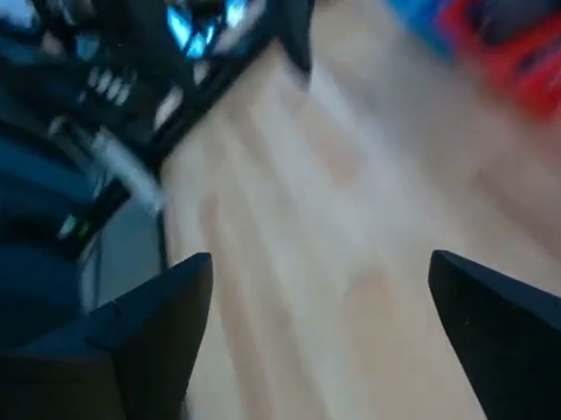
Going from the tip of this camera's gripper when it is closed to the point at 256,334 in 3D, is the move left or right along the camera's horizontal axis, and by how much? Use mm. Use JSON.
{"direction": "left", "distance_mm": 36}

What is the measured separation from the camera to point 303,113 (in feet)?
1.45

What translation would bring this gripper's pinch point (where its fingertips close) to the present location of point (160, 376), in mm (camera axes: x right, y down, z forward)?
(-38, 14, -34)

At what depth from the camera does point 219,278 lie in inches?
16.25

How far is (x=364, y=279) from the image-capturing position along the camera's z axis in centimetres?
29.1

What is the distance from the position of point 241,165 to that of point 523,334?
430mm

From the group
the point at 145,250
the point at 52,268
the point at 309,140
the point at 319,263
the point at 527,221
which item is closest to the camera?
the point at 527,221

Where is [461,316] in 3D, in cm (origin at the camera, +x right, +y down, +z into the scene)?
(4.4, 2.6, 9.0)

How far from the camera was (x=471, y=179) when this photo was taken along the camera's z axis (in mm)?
268

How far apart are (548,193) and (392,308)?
0.409 ft

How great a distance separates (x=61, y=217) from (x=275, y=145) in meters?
0.47

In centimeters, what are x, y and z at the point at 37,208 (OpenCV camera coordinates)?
(-41.9, -0.3, 66.9)

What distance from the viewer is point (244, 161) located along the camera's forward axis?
481 mm

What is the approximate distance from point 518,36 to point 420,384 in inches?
10.47

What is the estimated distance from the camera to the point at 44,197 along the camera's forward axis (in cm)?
69.7

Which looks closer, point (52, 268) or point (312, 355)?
point (312, 355)

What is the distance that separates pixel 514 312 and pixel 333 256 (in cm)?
24.9

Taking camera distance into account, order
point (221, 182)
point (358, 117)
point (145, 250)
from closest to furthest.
point (358, 117), point (221, 182), point (145, 250)

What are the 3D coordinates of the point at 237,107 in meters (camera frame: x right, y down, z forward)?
(-0.062, -0.148, 0.556)

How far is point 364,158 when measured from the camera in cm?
34.6

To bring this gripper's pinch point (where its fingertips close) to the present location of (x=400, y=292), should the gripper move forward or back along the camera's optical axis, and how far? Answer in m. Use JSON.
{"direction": "forward", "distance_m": 0.159}

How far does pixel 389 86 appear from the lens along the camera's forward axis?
1.198 feet

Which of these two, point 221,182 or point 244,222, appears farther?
point 221,182

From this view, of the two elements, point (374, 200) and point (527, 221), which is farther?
point (374, 200)

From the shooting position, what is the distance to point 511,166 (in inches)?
9.95

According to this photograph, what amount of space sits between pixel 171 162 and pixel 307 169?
0.32 m

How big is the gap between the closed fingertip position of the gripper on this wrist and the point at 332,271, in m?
0.21
